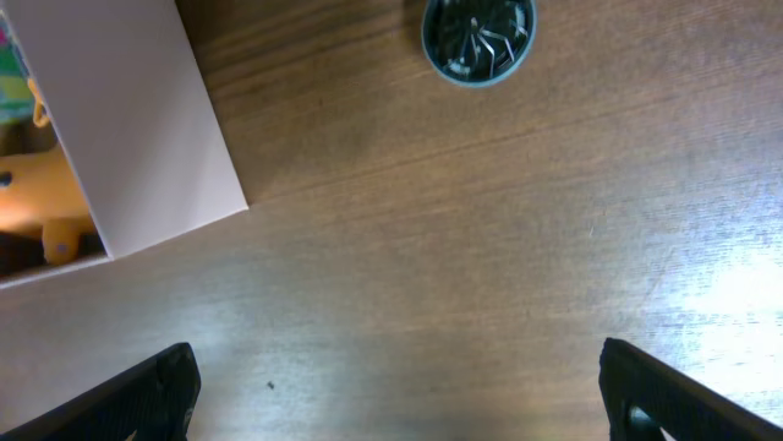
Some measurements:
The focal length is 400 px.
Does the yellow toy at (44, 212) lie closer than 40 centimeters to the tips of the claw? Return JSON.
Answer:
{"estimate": true}
